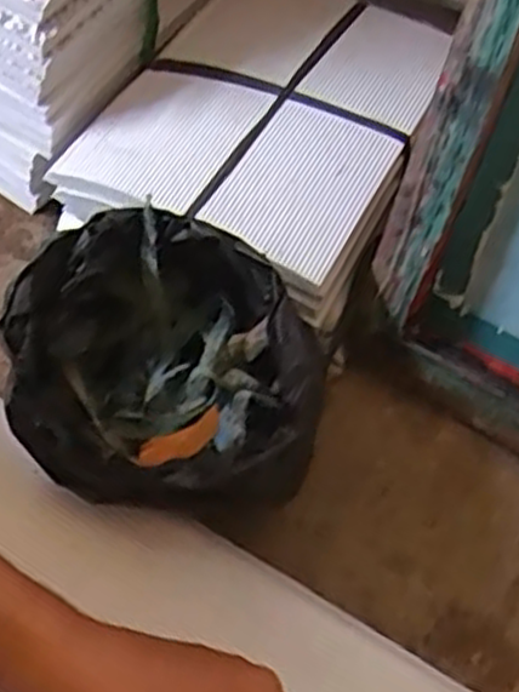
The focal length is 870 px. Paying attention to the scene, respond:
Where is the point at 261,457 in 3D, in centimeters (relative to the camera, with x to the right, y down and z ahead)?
(0.1, 5.2, 42.4)

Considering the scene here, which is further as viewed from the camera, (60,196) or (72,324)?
(60,196)

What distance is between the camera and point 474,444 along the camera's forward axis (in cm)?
54.6

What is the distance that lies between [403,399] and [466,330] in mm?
59

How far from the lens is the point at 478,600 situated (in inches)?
19.43

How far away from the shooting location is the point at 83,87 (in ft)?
1.889

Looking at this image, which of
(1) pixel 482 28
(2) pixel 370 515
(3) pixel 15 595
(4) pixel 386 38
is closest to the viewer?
(3) pixel 15 595

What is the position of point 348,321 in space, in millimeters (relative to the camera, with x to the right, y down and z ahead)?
(56, -16, 554)

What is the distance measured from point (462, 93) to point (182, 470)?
0.241m

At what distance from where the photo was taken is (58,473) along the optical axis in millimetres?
456

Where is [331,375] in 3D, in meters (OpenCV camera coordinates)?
(0.047, 0.018, 0.577)

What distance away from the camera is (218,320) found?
0.506m

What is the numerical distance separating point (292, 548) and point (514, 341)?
18.1 centimetres

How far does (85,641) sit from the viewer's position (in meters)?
0.352

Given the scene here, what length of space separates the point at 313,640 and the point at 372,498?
92 millimetres

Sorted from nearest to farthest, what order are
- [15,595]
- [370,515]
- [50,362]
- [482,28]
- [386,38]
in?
[15,595]
[482,28]
[50,362]
[370,515]
[386,38]

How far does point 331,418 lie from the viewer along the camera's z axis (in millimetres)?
556

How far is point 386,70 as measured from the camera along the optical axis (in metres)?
0.662

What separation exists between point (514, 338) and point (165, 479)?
0.763 feet

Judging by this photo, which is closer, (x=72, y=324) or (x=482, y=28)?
(x=482, y=28)

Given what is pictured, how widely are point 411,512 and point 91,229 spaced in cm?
24.4

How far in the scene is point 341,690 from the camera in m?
0.451
